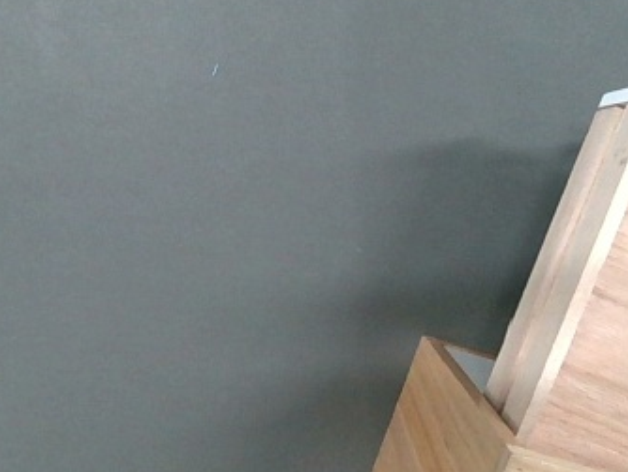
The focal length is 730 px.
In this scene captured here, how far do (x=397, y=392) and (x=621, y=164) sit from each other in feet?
0.84

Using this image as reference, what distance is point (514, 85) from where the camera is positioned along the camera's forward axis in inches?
21.70

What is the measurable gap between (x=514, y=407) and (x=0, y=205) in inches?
15.33

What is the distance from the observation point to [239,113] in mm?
540

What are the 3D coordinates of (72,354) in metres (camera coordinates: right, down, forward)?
(-0.191, 0.094, 0.559)

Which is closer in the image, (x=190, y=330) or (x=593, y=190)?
(x=593, y=190)

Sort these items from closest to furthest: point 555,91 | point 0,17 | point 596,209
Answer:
point 596,209
point 0,17
point 555,91

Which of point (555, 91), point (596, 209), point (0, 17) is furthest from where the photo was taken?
point (555, 91)

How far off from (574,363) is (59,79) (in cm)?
40.3

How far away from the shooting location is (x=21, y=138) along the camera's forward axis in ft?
1.74

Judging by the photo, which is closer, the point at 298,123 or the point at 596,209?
the point at 596,209

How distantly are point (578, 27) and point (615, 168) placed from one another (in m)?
0.18

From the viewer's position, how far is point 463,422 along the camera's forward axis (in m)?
0.44

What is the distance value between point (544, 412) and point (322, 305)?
18.3cm

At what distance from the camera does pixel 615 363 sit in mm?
463

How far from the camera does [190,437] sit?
0.58 m

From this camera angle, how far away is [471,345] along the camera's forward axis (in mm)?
580

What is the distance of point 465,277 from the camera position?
0.57 m

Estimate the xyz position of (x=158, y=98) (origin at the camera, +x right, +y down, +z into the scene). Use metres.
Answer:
(-0.114, -0.100, 0.534)

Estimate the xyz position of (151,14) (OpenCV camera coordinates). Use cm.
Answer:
(-11.7, -15.9, 52.5)

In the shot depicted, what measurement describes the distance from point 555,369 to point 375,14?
281 mm

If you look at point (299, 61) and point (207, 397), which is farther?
point (207, 397)

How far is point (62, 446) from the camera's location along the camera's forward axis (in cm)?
57.0
